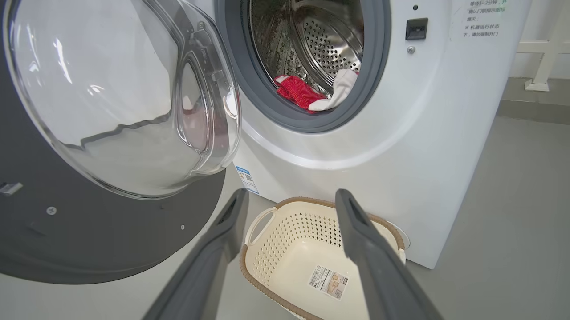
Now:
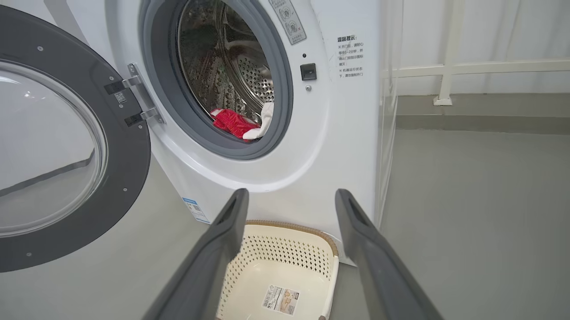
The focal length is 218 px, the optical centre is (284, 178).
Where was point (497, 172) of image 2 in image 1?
out of view
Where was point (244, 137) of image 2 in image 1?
[310, 107]
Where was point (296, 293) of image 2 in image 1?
[345, 278]
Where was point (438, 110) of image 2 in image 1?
[531, 96]
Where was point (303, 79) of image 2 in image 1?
[407, 38]
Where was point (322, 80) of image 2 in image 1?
[433, 40]
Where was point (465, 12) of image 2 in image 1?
out of view
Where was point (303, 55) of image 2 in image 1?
[414, 7]
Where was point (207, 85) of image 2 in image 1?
[270, 49]
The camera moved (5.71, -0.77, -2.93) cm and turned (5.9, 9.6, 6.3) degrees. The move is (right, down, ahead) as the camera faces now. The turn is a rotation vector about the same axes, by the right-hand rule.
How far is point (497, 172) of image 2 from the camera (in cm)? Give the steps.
Same point in image 1: out of view, so can't triangulate
Depth by eye ≈ 73.1 cm
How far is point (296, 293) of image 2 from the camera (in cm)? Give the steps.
Same point in image 1: (345, 278)
Lens distortion: small
Without the rotation = (345, 278) rotated by (-5.9, -9.6, -6.3) degrees = (321, 297)
Disparity in x = 321 - 296 = 25 px
Pixels from centre = 321 - 284 = 37 px
Depth = (focal length * move right - pixels from centre * move ahead) / disparity = (218 * 5.71 - 37 * (-2.93)) / 25 = (1244.78 - (-108.41)) / 25 = 1353.19 / 25 = 54.1 cm
